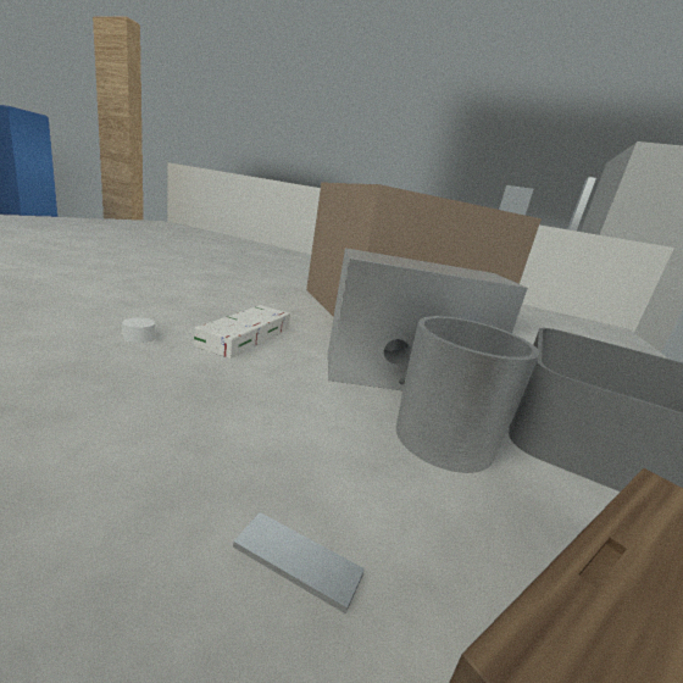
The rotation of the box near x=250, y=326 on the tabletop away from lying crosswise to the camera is 70 degrees.
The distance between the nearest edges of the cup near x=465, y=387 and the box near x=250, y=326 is 18.1 cm.
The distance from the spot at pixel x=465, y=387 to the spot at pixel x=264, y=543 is 15.3 cm.
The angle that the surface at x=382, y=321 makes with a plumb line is 0 degrees.
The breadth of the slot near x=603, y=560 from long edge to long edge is 0.5 cm.
